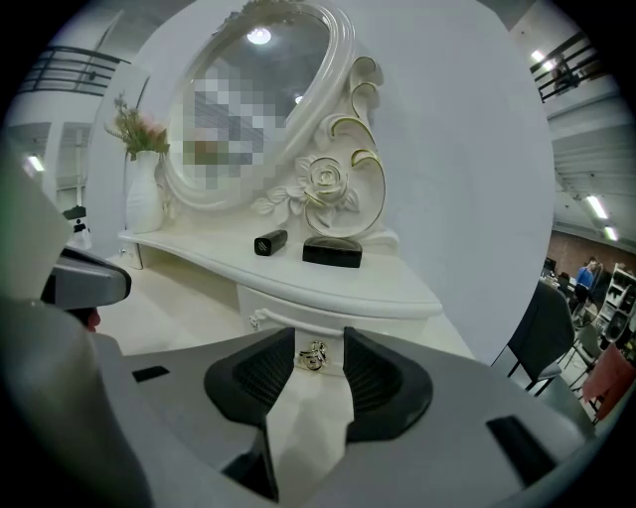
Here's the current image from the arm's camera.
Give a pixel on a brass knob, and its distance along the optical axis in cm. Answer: <312, 356>, 12 centimeters
